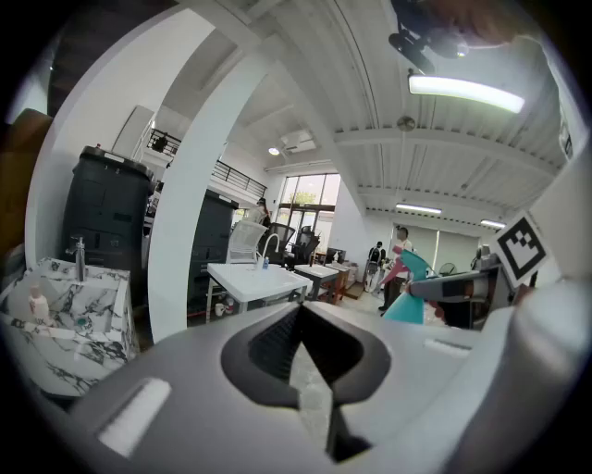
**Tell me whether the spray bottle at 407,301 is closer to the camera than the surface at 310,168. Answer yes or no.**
yes

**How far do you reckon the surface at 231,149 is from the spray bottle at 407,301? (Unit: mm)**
~7527 millimeters

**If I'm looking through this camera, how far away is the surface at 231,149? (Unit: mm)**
~5544 millimeters

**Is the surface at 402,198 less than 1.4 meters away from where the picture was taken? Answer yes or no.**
no

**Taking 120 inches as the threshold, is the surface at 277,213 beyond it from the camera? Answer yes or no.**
yes

